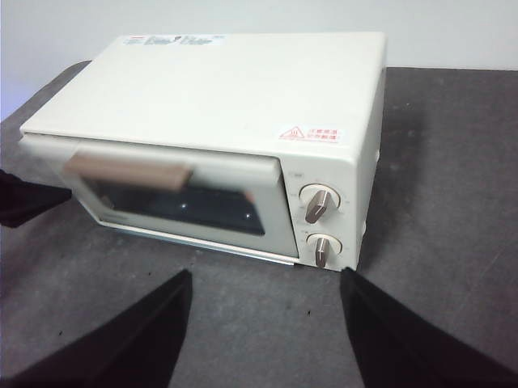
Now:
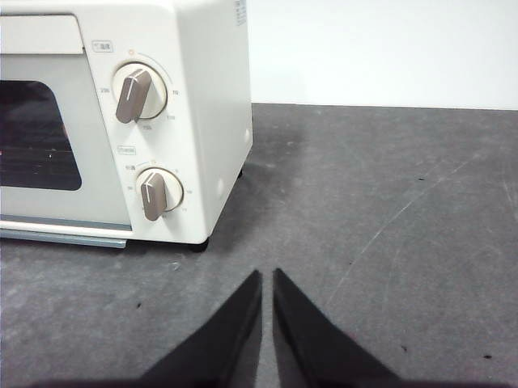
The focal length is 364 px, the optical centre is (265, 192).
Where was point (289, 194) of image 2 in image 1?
[413, 205]
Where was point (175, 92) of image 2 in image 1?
[346, 202]
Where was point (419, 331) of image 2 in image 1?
out of view
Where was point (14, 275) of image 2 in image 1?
[219, 278]
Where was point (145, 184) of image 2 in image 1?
[319, 251]
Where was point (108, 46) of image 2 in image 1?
[300, 175]
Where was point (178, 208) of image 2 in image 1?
[336, 255]
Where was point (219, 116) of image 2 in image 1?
[367, 180]
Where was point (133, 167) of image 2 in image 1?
[306, 232]
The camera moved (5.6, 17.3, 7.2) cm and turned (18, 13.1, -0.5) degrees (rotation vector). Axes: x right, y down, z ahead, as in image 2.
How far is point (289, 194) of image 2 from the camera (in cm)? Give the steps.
Match in image 1: (413, 205)
Lens distortion: small
Corrected for the turn = (413, 205) rotated by (-18, -13.1, 0.5) degrees = (328, 321)
Parallax in y = 321 - 194 = 127 px
Pixels from centre = 321 - 192 = 129 px
Depth = (focal length × move down - pixels from centre × move ahead) / parallax = (364 × 17.3 - 129 × 7.2) / 127 = (6297.2 - 928.8) / 127 = 5368.4 / 127 = 42.3 cm
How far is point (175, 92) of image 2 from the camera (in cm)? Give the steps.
Match in image 1: (346, 202)
Lens distortion: small
Corrected for the turn = (346, 202) rotated by (-18, -13.1, 0.5) degrees = (262, 321)
Parallax in y = 321 - 92 = 229 px
Pixels from centre = 321 - 192 = 129 px
Depth = (focal length × move down - pixels from centre × move ahead) / parallax = (364 × 17.3 - 129 × 7.2) / 229 = (6297.2 - 928.8) / 229 = 5368.4 / 229 = 23.4 cm
